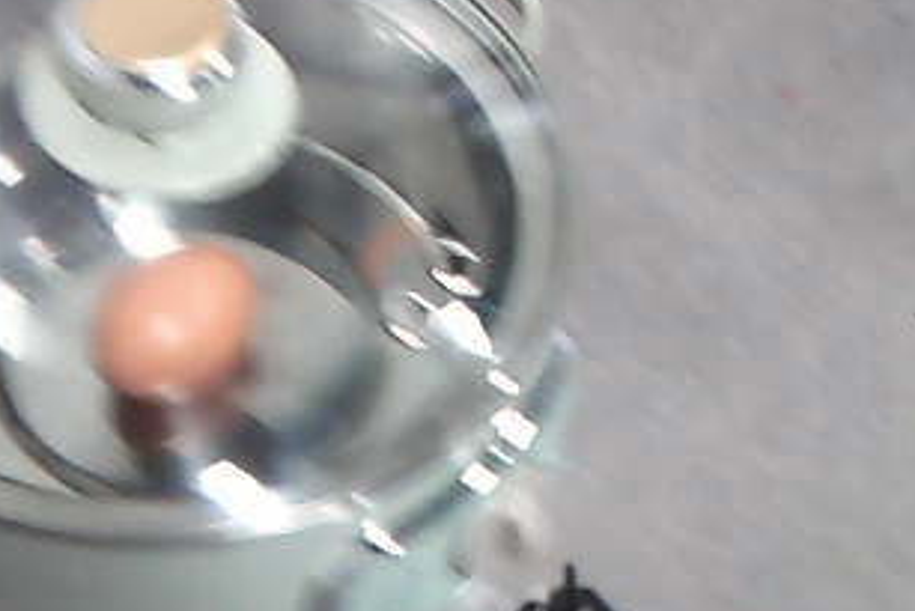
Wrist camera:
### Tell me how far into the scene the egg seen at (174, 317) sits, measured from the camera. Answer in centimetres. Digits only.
41.8

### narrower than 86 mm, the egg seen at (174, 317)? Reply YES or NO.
YES

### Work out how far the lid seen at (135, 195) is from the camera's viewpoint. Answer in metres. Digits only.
0.367

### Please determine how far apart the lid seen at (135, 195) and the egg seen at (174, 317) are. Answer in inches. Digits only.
2.4

